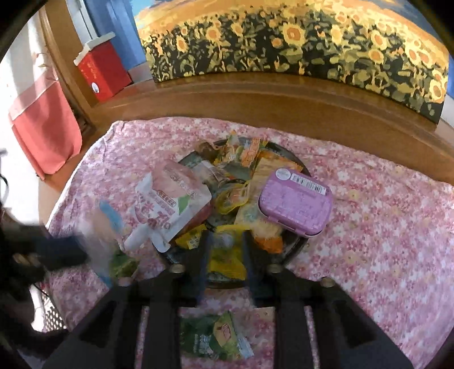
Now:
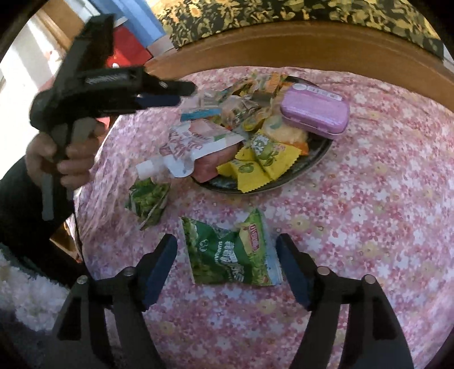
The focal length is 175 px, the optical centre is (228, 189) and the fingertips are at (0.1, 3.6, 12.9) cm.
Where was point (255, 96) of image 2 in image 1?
[230, 167]
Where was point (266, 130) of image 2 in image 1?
[240, 221]
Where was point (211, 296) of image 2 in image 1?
[187, 364]
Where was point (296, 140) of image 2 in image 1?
[271, 237]
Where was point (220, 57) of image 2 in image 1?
[199, 105]
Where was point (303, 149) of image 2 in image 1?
[277, 245]
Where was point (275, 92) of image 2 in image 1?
[252, 167]
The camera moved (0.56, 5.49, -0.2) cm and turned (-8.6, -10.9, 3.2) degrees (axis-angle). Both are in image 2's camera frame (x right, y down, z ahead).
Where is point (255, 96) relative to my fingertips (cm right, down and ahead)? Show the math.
Match in image 1: (230, 167)
Lens distortion: too large to triangulate
Depth by eye ≈ 18.0 cm
Right of the camera ≈ 3.2 cm
Down from the camera ≈ -10.7 cm
Offset = (right, down, depth) - fingertips = (3.2, -10.7, 18.0) - (0.1, 3.6, 12.9) = (3.1, -14.3, 5.1) cm
Between the fingers? no
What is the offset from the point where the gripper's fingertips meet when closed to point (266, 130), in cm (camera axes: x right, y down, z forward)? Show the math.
Match in image 1: (240, 221)
Lens distortion: small
Corrected for the turn = (240, 221) rotated by (8.6, 10.9, -3.2) degrees = (275, 193)
Parallax in y = 193 - 130 = 63 px
Pixels from centre = 193 - 189 = 4 px
Depth = (focal length · move down - pixels from centre · move ahead) / parallax = (175 · 5.49 - 4 · (-0.2)) / 63 = (960.75 - (-0.8)) / 63 = 961.55 / 63 = 15.3 cm
Right of the camera ≈ 3.5 cm
Down from the camera ≈ -5.5 cm
Offset = (right, down, depth) - fingertips = (3.5, -5.5, 15.3) - (0.1, 3.6, 12.9) = (3.4, -9.1, 2.4) cm
Between the fingers? no
